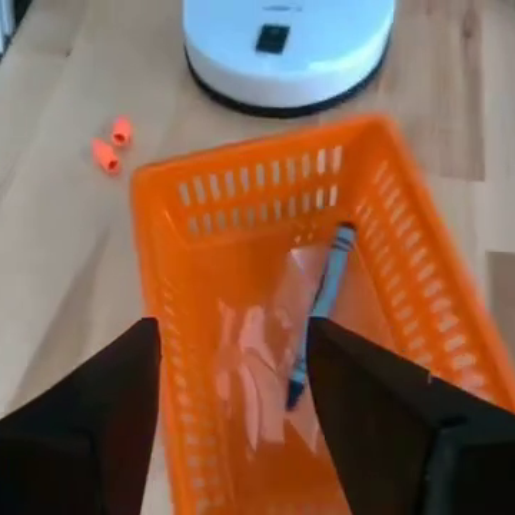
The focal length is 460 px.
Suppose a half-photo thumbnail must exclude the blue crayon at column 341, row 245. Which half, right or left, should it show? Left
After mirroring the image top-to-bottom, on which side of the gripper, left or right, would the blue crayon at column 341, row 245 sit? Right
